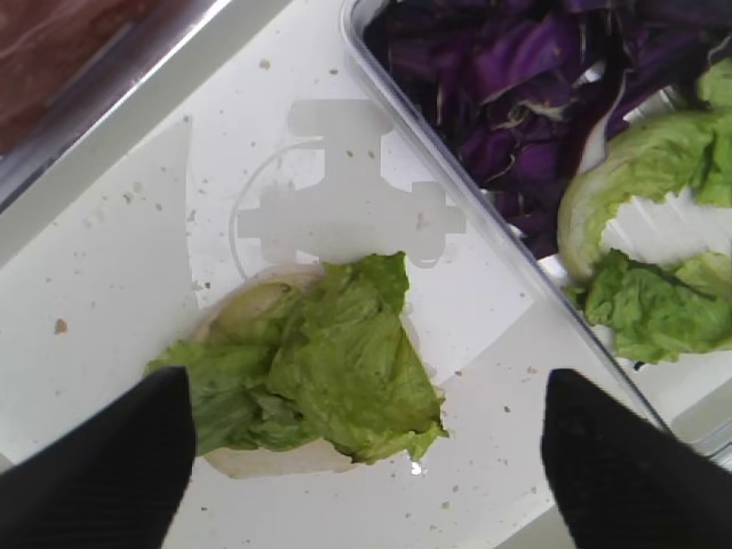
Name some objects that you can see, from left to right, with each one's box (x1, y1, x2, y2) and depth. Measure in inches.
metal tray: [0, 0, 232, 213]; 7.2 in
green lettuce leaf: [149, 254, 446, 463]; 7.7 in
bread bun: [191, 266, 355, 479]; 8.5 in
metal tray: [341, 0, 732, 463]; 9.7 in
purple cabbage: [365, 0, 732, 257]; 8.0 in
green lettuce leaf: [558, 109, 732, 281]; 8.1 in
green lettuce leaf: [560, 285, 588, 310]; 8.7 in
green lettuce leaf: [584, 250, 732, 363]; 8.5 in
green lettuce leaf: [671, 252, 732, 302]; 8.7 in

